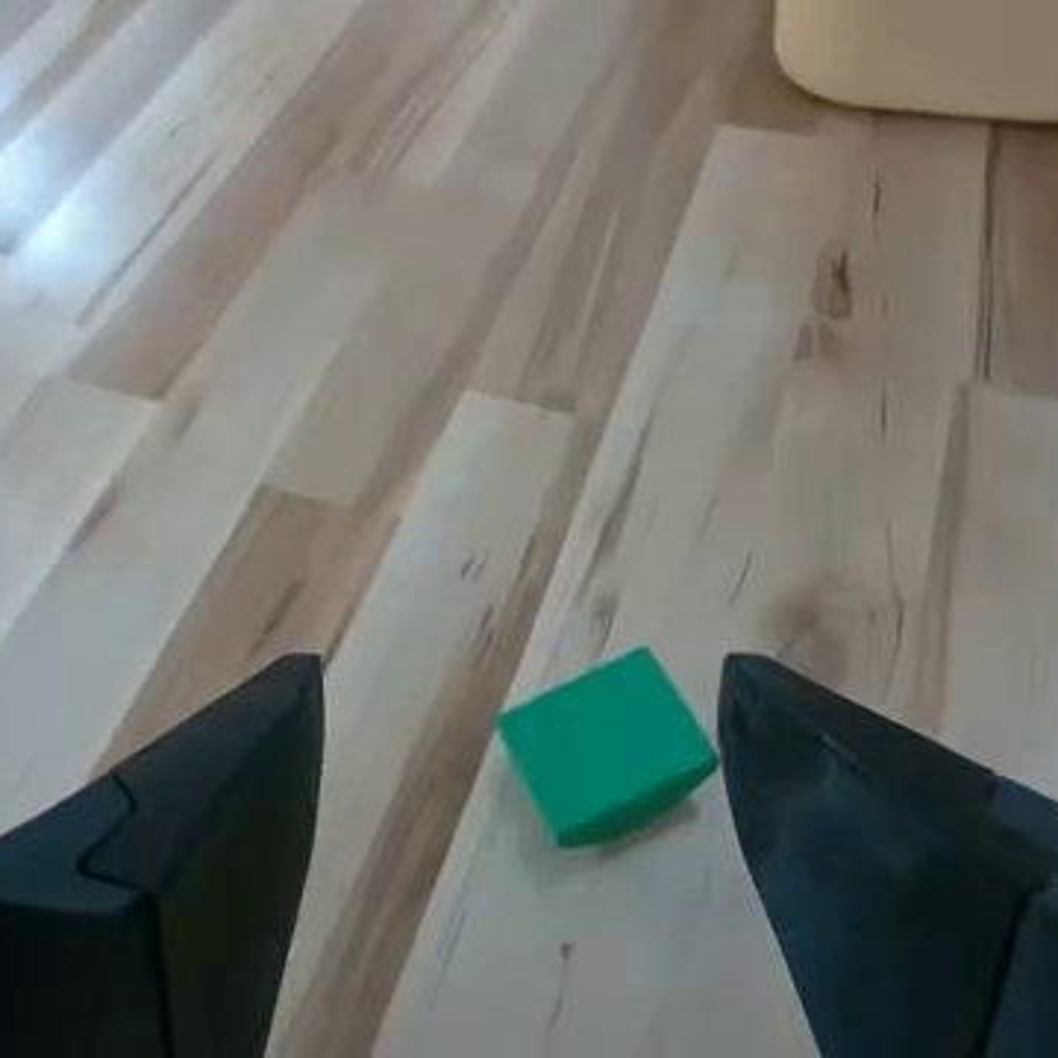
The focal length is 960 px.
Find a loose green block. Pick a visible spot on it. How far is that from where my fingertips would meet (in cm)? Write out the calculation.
Where the fingertips would meet: pixel (532, 704), depth: about 11.0 cm
Loose green block: pixel (609, 745), depth: about 19.9 cm
Forward = object depth - fingertip depth = 19.9 - 11.0 = 8.9 cm
Right of the fingertips: about 2.4 cm
Down from the fingertips: about 2.4 cm
Total distance = sqrt(forward^2 + right^2 + down^2) = sqrt(8.9^2 + 2.4^2 + 2.4^2) = 9.5 cm
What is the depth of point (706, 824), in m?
0.206
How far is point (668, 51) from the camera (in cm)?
36.2
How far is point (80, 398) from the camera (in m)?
0.295
